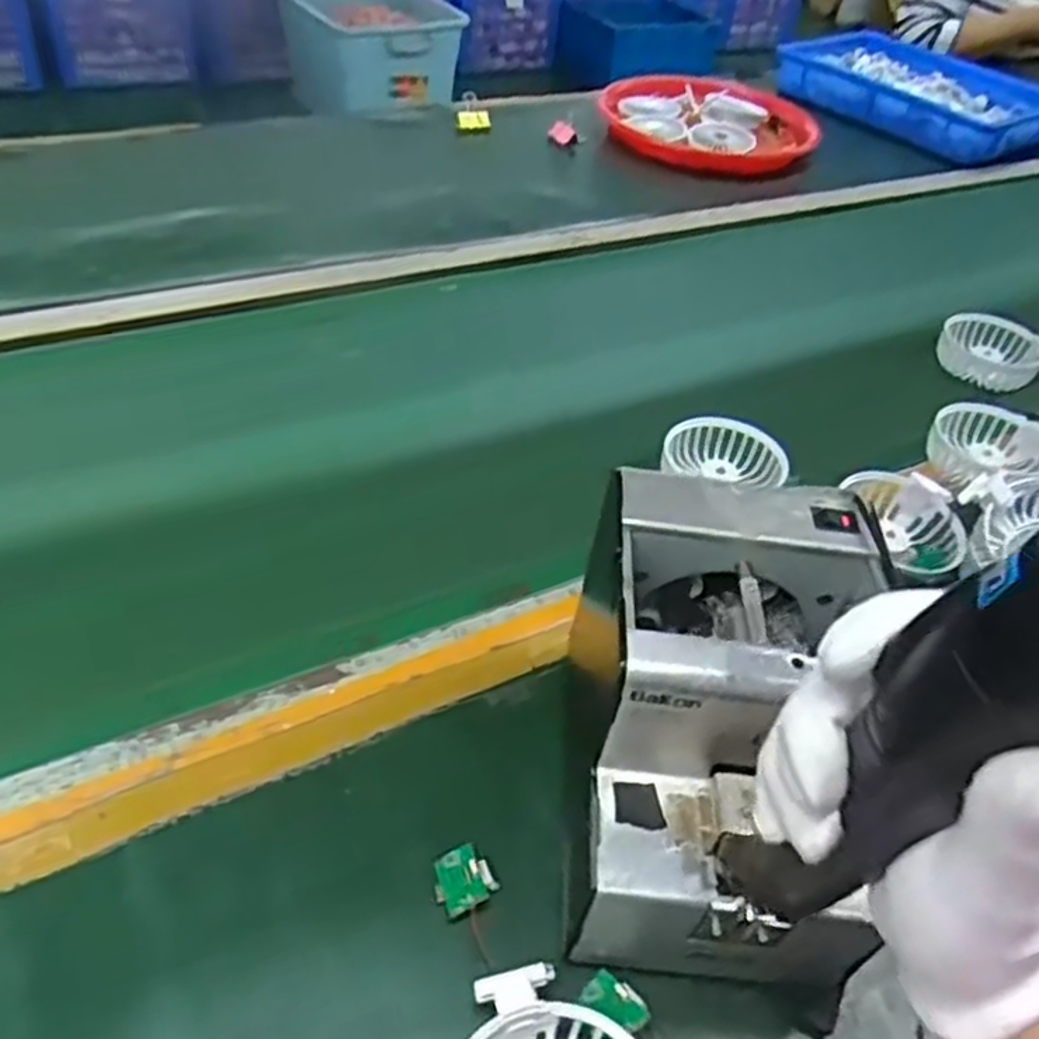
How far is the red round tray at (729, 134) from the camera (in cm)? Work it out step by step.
Endpoints: (598, 110), (823, 136)
Real size ≈ 28.1 cm
Size in pixels = √((823 − 598)² + (136 − 110)²) = 226 px
Focal length ≈ 900 px
Depth = focal length × real size ÷ size in pixels = 900 × 28.1 ÷ 226 = 111.9 cm
